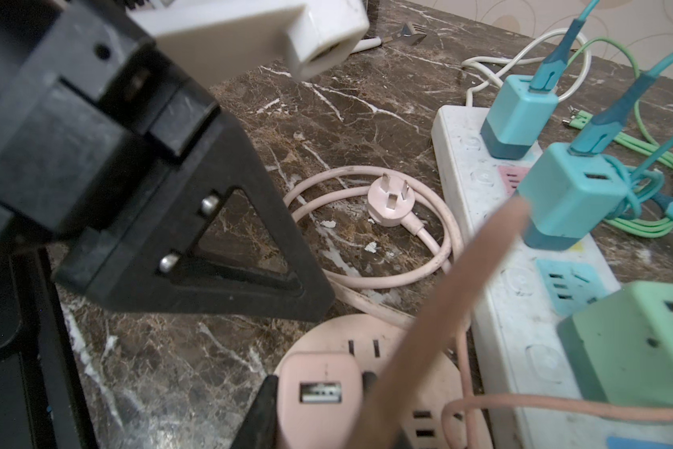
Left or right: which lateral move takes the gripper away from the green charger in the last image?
left

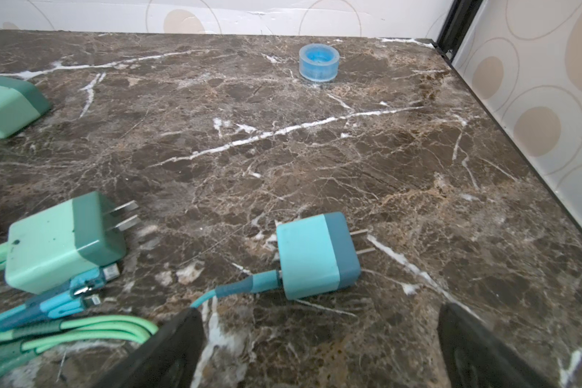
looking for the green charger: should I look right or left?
left

